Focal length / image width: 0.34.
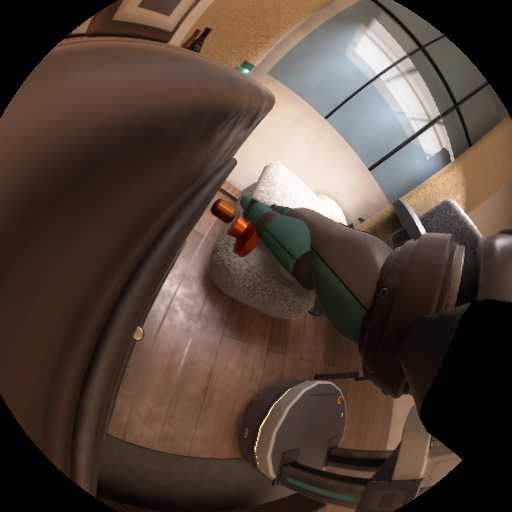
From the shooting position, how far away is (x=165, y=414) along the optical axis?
42.3 centimetres

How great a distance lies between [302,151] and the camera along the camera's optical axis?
39.56 inches

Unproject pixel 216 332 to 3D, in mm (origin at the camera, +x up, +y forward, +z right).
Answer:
(-355, 746, -183)

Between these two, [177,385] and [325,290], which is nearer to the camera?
[325,290]

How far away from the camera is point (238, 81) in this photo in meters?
0.07

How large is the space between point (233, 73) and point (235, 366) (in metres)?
0.92

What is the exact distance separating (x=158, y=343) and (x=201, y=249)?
0.52 m

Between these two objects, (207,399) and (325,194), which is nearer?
(207,399)

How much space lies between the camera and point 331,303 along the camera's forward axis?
63mm

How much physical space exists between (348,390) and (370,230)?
1383 mm

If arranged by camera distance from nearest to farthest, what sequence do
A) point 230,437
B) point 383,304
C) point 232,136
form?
point 383,304, point 232,136, point 230,437

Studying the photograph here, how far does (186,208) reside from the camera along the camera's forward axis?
0.539 feet

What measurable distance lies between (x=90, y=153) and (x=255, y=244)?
20.3 centimetres

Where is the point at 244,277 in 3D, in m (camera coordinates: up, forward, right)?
(-0.083, 0.668, -0.044)

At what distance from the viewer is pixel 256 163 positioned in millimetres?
1144

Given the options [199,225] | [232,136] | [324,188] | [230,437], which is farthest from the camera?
[324,188]

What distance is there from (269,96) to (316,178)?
1.11 m

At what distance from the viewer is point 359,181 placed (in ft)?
3.43

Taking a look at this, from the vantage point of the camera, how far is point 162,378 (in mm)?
505

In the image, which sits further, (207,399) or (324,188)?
(324,188)

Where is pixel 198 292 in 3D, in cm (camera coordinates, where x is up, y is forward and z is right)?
(-17.3, 78.5, -27.2)

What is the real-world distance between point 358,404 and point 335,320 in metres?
2.01

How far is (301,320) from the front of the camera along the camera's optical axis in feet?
3.65
